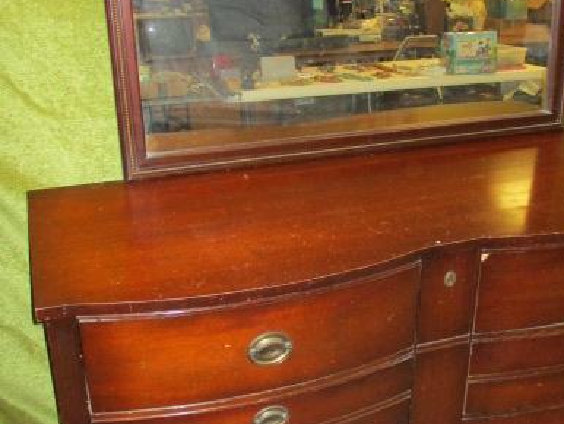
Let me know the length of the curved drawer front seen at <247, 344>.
Roughly 0.67 m.
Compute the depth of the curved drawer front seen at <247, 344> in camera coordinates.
Looks like 1.84 m.
